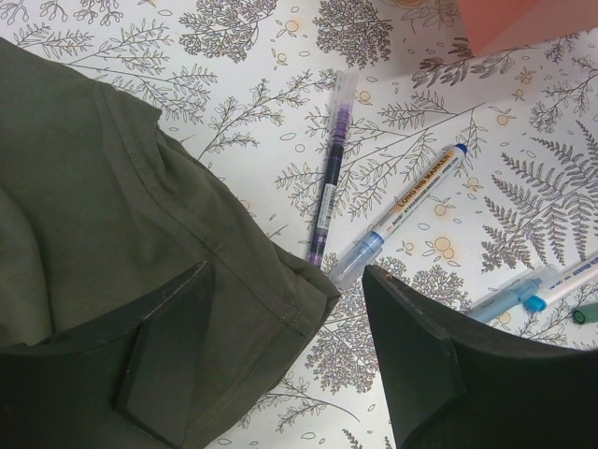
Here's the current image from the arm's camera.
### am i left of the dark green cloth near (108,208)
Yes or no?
No

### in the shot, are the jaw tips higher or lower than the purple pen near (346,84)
Lower

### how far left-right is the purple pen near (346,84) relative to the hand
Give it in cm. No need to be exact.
Right: 4 cm

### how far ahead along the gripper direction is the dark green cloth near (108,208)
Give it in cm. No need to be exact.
About 6 cm

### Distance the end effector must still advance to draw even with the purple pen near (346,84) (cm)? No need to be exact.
About 15 cm

